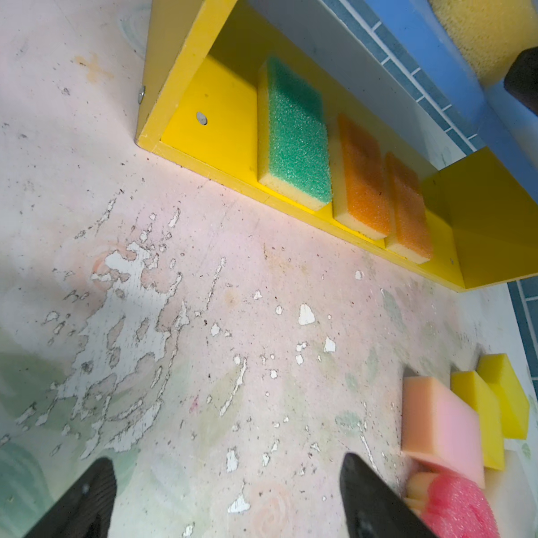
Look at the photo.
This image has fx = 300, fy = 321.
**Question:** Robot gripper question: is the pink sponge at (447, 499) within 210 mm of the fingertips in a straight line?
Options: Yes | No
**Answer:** No

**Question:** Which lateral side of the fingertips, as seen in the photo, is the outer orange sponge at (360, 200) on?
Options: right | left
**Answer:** right

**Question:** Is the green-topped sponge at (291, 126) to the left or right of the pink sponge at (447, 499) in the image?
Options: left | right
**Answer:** left

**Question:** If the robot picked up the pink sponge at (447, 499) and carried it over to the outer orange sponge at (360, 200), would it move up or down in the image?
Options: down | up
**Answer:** up

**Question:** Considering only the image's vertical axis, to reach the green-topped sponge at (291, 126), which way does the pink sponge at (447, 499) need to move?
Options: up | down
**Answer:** up

